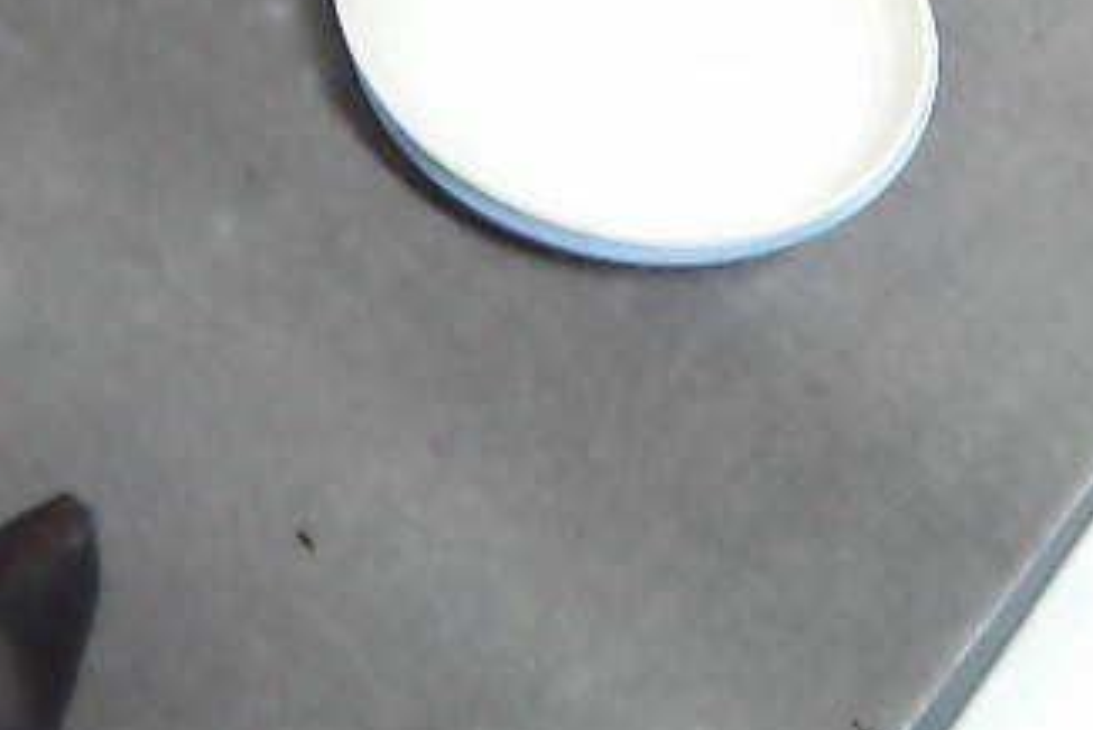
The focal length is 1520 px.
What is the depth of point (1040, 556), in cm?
44.9
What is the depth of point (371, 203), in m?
0.479
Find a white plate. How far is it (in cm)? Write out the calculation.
Position in the image: (637, 11)
Endpoints: (337, 18), (933, 18)
Size in the image = 933 - 337 = 596 px
Physical size ~ 20.2 cm
Distance from the camera = focal length * physical size / size in the image = 1520 * 20.2 / 596 = 51.5 cm
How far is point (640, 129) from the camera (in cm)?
49.9
